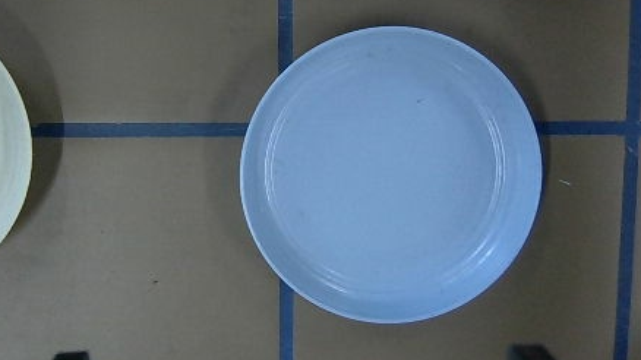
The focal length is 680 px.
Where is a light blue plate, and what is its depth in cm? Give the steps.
Position in the image: (392, 151)
Edge pixels: (240, 174), (540, 174)
Apparent size = 540 − 240 = 300 px
Physical size ≈ 20.3 cm
Distance from the camera = focal length × physical size / apparent size = 680 × 20.3 / 300 = 46.0 cm
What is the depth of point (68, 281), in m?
0.492
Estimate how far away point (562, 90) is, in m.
0.475
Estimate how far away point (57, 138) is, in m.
0.483
